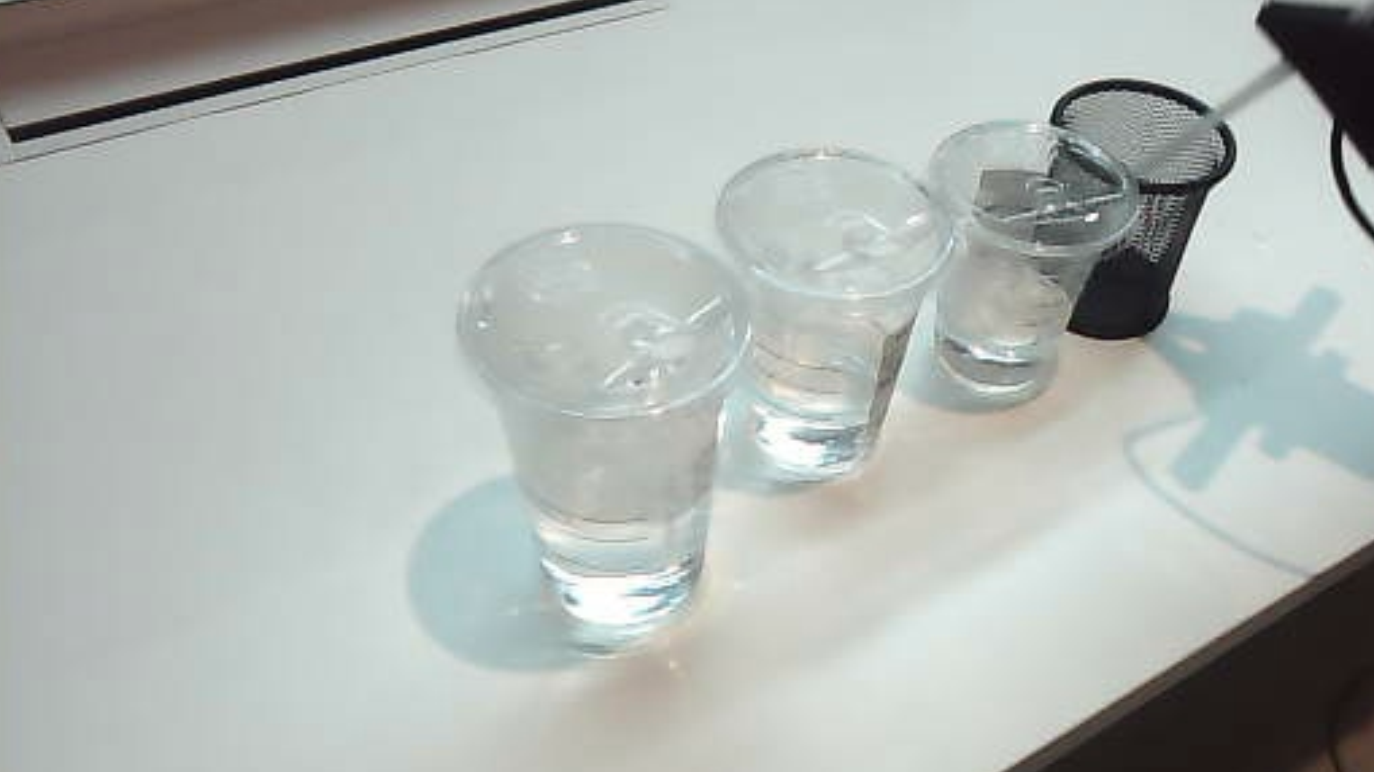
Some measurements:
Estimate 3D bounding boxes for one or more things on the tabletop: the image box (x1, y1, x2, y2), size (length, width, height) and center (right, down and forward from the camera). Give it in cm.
- clear plastic cup: [459, 224, 748, 653]; [8.8, 7.8, 15.6]; [-2.6, 3.2, 46.6] cm

